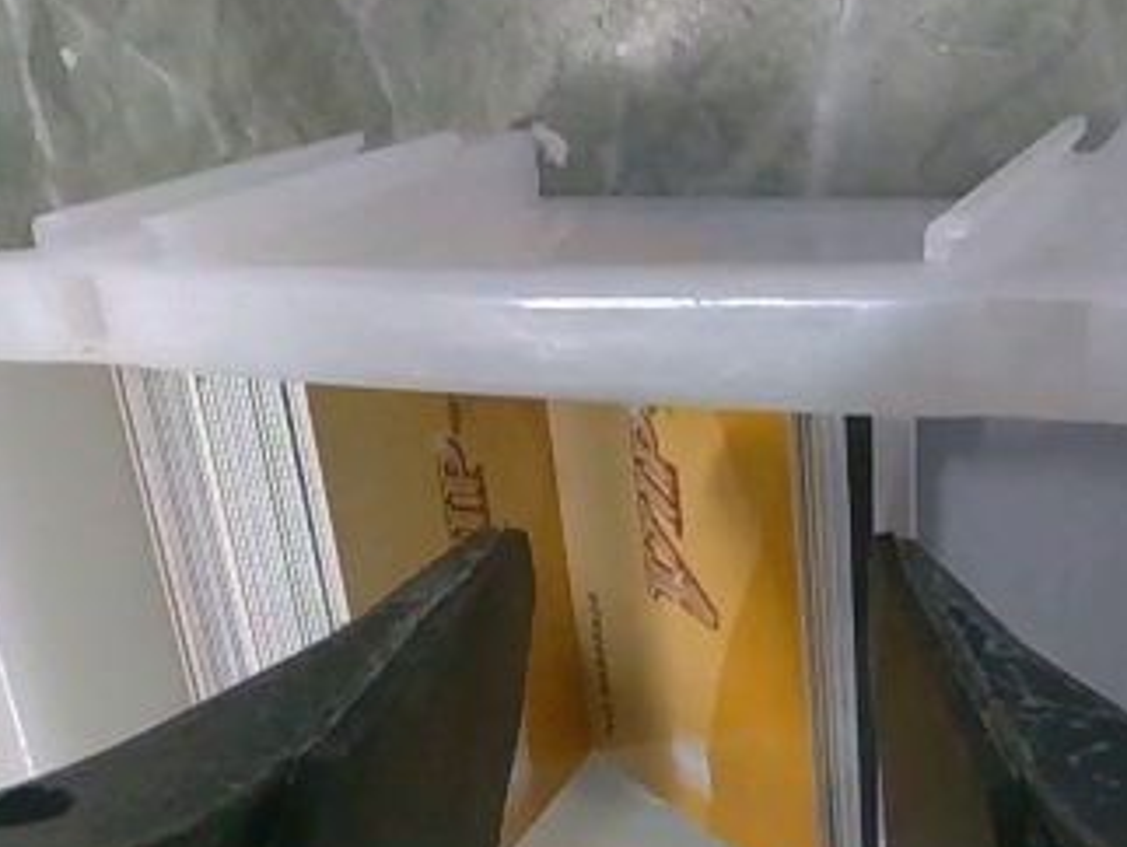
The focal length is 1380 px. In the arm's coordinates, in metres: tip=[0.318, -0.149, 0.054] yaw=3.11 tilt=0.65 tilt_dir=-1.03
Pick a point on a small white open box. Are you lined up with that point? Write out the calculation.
Small white open box: at (792, 309)
Where the gripper would land if it went straight down: (809, 525)
Gap right in the image ≈ 0.018 m
Gap up in the image ≈ 0.041 m
Image right, in the arm's axes = (cos(yaw), sin(yaw)) = (cos(3.11), sin(3.11)) = (-1.000, 0.032)
Image up, in the arm's axes = (-sin(yaw), cos(yaw)) = (-0.032, -1.000)
Move = gap right × image right + gap up × image up = 0.018 × (-1.000, 0.032) + 0.041 × (-0.032, -1.000) = (-0.019, -0.040) m
Goal = tip + move = (0.318, -0.149) + (-0.019, -0.040) = (0.299, -0.189) m
Distance to move = √((-0.019)² + (-0.040)²) = 0.044 m
Lined up (within 0.02 m)? 0.044 ≥ 0.02, so no
